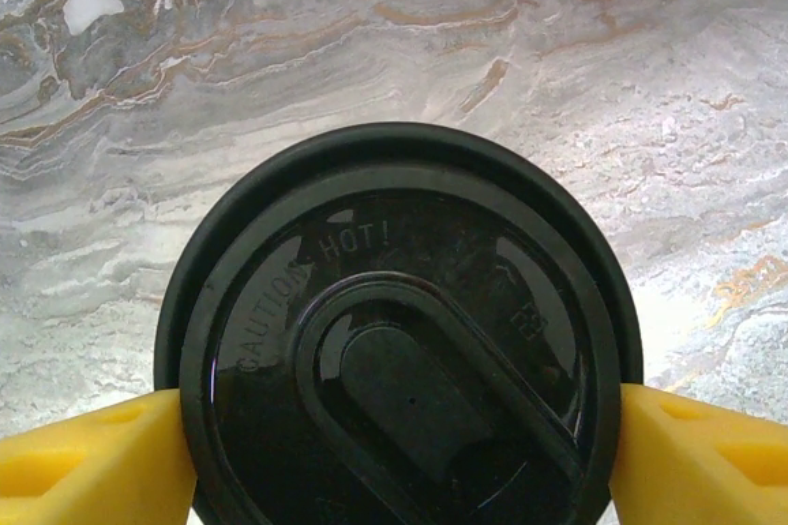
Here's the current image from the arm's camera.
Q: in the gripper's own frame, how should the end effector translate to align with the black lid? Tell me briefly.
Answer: That's 0.00 meters to the right and 0.02 meters up.
